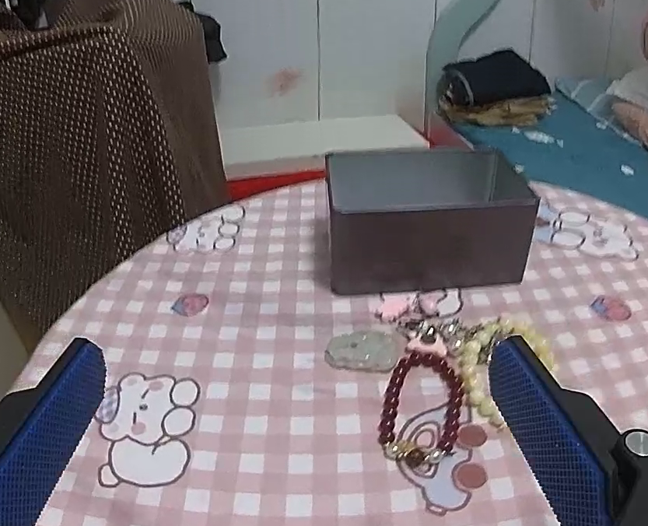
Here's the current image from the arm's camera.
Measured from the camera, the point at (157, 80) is 76.6 cm away.
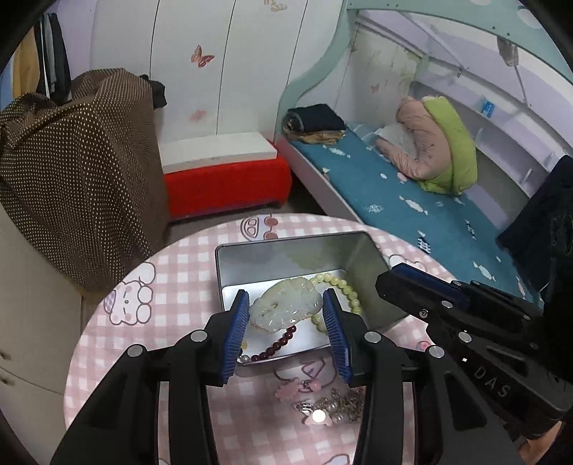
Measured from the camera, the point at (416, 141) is 109.4 cm away.
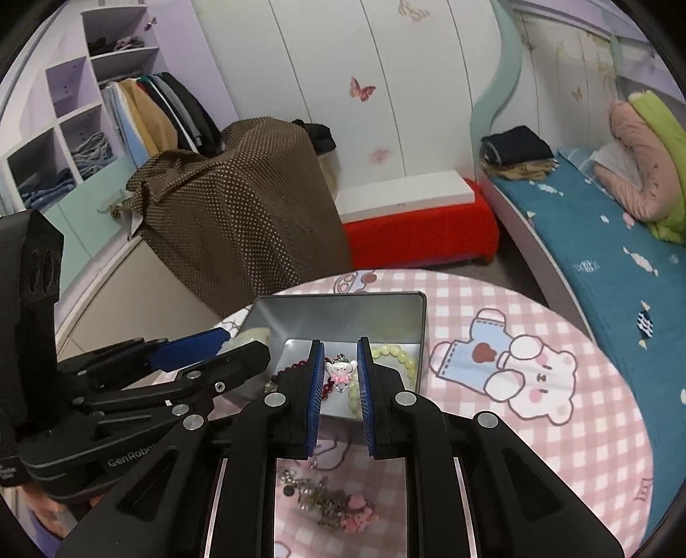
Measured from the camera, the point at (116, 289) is 60.2 cm away.
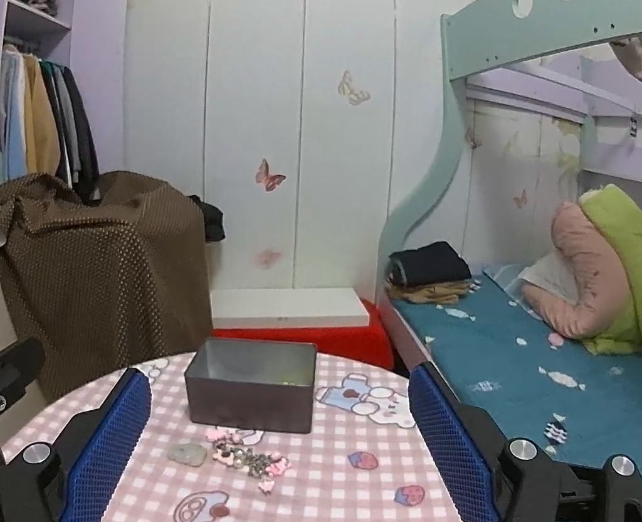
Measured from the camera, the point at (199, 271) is 124.5 cm away.
